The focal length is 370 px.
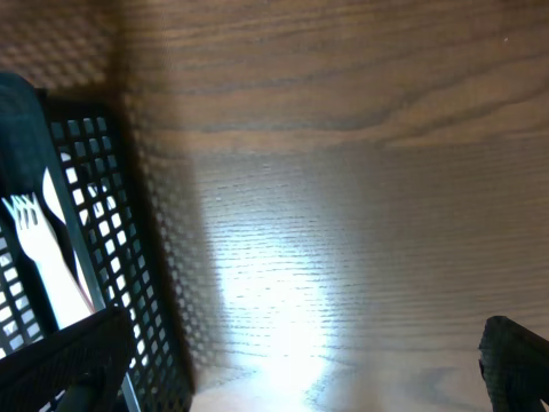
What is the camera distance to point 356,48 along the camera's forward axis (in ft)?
0.753

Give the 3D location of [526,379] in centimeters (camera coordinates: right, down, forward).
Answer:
(5.3, 3.6, 7.3)

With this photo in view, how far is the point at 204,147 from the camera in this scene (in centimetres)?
26.6

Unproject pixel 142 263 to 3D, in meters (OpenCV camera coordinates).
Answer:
(-0.094, 0.041, 0.273)

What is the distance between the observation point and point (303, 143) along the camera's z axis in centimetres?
25.3

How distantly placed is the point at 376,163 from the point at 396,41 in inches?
3.04

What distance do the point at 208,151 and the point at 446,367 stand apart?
25.0 centimetres

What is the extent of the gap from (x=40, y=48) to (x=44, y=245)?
14.0 centimetres

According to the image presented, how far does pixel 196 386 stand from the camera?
33.3 cm

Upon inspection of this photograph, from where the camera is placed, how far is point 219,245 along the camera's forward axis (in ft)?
0.944

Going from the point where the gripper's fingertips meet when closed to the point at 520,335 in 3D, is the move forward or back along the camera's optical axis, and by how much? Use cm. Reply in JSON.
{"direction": "back", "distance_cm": 1.9}

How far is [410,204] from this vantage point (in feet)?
0.830

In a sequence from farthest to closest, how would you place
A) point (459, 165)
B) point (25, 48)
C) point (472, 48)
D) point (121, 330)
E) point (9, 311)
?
point (9, 311), point (25, 48), point (459, 165), point (472, 48), point (121, 330)

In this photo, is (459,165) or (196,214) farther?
(196,214)

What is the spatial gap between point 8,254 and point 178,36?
20.5 cm

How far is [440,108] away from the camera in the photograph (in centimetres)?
23.1

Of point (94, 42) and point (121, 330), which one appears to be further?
point (94, 42)

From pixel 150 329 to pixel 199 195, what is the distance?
0.101 meters

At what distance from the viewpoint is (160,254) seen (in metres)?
0.298

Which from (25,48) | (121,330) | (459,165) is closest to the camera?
(121,330)

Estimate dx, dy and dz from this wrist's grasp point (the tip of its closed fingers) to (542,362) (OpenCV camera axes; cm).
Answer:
(4.5, -0.4, -2.7)

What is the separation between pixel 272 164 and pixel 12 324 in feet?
0.745

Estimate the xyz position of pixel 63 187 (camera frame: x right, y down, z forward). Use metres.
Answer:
(-0.105, -0.010, 0.193)

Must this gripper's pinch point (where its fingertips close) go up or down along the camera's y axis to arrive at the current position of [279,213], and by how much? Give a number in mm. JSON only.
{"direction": "up", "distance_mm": 29}

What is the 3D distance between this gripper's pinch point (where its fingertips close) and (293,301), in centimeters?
20.2

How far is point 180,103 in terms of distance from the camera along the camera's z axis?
10.23 inches
